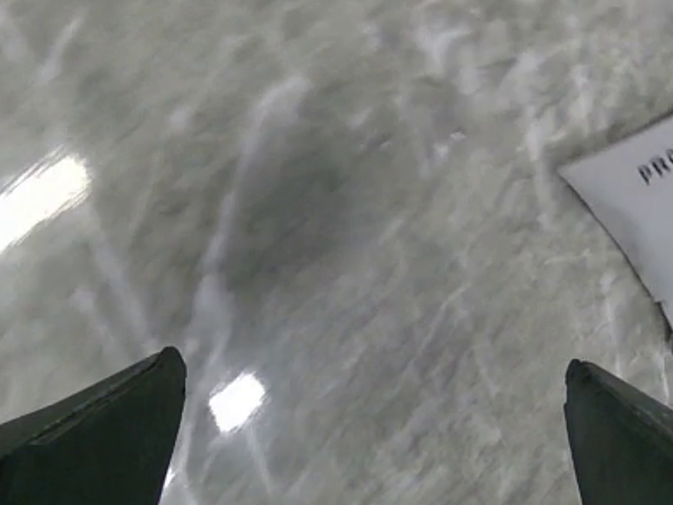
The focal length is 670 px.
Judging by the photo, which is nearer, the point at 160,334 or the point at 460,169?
the point at 160,334

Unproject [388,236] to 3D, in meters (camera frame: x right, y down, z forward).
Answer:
(0.022, -0.006, 0.277)

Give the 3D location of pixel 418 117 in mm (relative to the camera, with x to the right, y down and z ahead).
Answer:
(34, -55, 278)

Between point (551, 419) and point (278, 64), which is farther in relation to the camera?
point (551, 419)

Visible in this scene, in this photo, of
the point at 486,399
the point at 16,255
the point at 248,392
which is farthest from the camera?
the point at 486,399

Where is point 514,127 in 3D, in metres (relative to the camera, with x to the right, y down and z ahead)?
(0.077, -0.054, 0.290)

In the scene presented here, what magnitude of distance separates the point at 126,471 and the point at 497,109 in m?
0.221

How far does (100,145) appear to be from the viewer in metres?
0.246

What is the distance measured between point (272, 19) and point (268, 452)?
167 millimetres

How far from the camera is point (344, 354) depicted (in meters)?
0.275

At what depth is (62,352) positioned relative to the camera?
0.247 metres

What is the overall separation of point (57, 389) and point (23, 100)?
100mm

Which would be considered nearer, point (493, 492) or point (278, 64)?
point (278, 64)

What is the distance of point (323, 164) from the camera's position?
0.880ft

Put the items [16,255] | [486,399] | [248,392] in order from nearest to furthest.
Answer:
1. [16,255]
2. [248,392]
3. [486,399]

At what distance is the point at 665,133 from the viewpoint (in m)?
0.307

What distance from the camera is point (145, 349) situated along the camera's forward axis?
255mm

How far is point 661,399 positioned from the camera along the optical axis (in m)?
0.322

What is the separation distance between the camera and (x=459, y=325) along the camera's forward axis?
0.946ft

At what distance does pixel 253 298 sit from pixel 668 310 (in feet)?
0.671

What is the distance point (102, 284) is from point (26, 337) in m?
0.031

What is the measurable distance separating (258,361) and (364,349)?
44 millimetres

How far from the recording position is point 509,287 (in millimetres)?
294
